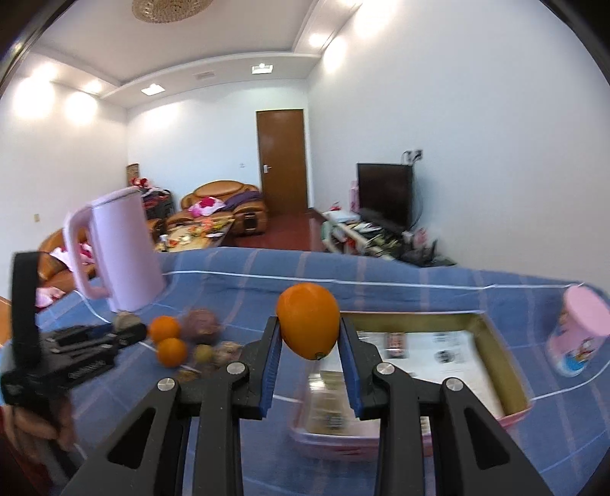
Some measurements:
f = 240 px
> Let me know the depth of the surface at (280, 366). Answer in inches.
9.6 in.
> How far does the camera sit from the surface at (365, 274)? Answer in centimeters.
32.5 cm.
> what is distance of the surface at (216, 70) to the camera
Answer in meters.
2.694 m.
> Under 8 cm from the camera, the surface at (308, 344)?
Nope.
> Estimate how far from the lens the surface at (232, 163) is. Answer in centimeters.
386.9 cm.
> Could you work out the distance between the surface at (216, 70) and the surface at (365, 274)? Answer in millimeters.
4301 mm.
